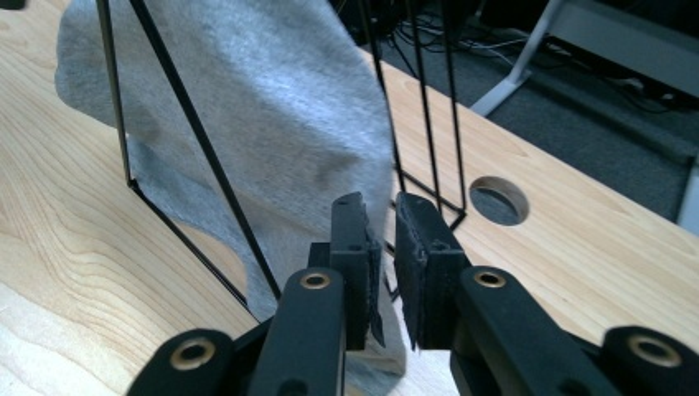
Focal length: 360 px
The real-world distance between the spot at (498, 80) and the spot at (660, 45) is approximately 52.5 cm.
Taking the spot at (498, 80) as the reference, the spot at (429, 22) is farther away by 23.5 cm.
Of the pair the spot at (531, 96) and the spot at (658, 47), the one farther out is the spot at (531, 96).
The image puts the spot at (114, 263) at a depth of 22.2 cm.
The spot at (262, 309) is at a depth of 21.1 cm.
The spot at (531, 96) and the spot at (262, 309) are 157.8 cm apart.
The distance from the camera to the spot at (660, 45) is 114.0 cm.
